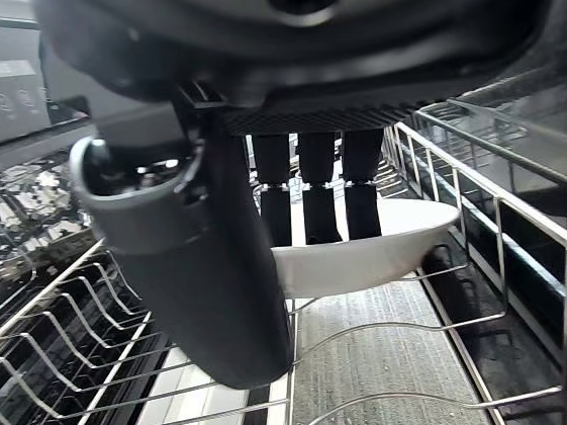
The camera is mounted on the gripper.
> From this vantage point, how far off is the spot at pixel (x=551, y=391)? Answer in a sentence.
In camera coordinates, the spot at pixel (x=551, y=391) has a depth of 14.3 cm.
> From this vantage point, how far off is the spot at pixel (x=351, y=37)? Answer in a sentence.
In camera coordinates, the spot at pixel (x=351, y=37) has a depth of 4.6 cm.
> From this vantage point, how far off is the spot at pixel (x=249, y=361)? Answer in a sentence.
In camera coordinates, the spot at pixel (x=249, y=361) has a depth of 8.3 cm.
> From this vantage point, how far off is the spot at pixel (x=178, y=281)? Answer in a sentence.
In camera coordinates, the spot at pixel (x=178, y=281) has a depth of 6.4 cm.
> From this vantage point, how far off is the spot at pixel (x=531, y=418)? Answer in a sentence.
In camera coordinates, the spot at pixel (x=531, y=418) has a depth of 14.0 cm.
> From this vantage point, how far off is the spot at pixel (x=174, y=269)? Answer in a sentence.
In camera coordinates, the spot at pixel (x=174, y=269) has a depth of 6.2 cm.
